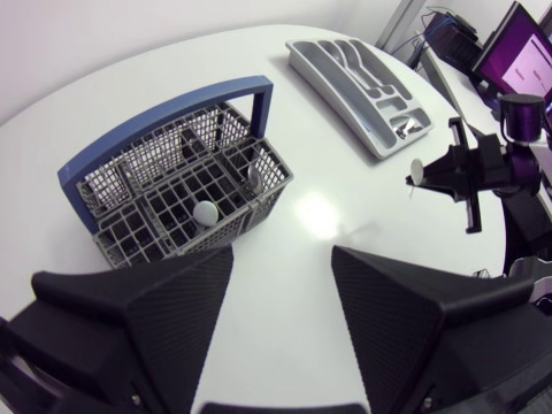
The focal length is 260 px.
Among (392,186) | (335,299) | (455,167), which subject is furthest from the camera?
(392,186)

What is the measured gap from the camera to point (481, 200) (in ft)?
1.859

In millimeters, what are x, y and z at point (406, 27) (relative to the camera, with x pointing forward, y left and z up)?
(678, -466, 633)

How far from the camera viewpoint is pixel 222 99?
0.201 metres

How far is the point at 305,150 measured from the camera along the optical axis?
474 millimetres

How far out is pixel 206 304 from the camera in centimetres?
8.2

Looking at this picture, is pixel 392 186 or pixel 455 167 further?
pixel 392 186

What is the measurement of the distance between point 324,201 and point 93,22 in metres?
0.607

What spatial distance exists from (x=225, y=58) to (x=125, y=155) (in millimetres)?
405

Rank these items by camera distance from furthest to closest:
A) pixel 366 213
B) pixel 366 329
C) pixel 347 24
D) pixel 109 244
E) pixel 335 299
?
1. pixel 347 24
2. pixel 366 213
3. pixel 335 299
4. pixel 109 244
5. pixel 366 329

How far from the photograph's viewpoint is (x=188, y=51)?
1.723 feet

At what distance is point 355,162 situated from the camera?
493 millimetres

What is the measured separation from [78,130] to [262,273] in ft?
1.388

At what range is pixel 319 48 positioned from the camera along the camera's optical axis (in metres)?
0.562

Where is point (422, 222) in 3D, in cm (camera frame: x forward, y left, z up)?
(47.3, -29.8, -3.6)

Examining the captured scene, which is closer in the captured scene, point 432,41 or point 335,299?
point 335,299

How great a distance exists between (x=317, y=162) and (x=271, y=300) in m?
0.257

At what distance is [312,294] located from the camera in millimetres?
364

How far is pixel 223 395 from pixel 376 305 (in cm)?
31.9

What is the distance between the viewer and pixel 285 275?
368 millimetres

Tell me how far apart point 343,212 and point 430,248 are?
208 mm

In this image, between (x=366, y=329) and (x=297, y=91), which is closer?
(x=366, y=329)

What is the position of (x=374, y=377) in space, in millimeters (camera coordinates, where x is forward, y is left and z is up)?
(66, -30, -55)
